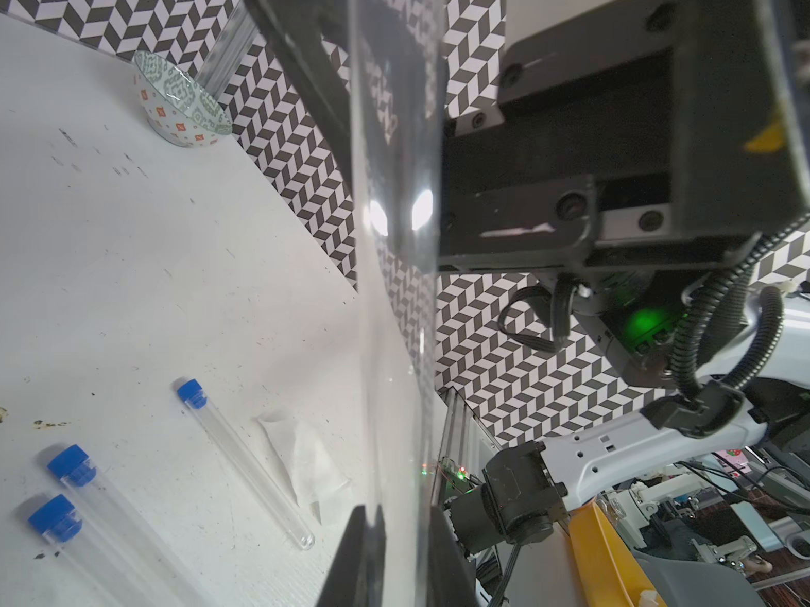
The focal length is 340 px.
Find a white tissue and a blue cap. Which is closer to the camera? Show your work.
White tissue: pixel (321, 485), depth: about 33.3 cm
Blue cap: pixel (57, 518), depth: about 18.3 cm
Comparison: 18.3 < 33.3
Closer to the camera: blue cap
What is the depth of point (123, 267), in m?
0.303
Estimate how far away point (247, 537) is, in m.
0.255
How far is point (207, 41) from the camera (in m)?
0.584
